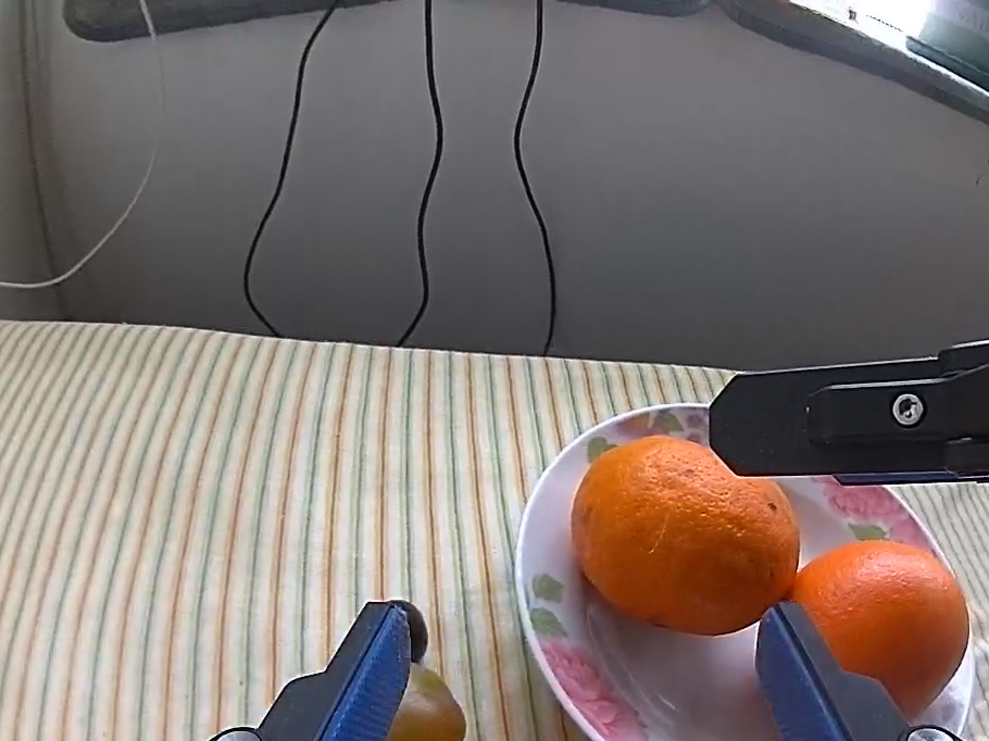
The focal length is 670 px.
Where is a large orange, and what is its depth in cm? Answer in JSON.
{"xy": [684, 543], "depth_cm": 18.2}
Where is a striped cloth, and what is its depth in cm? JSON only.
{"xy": [159, 519], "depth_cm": 21.4}
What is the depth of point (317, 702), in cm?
8.7
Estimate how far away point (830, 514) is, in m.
0.27
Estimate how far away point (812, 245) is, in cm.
50.2
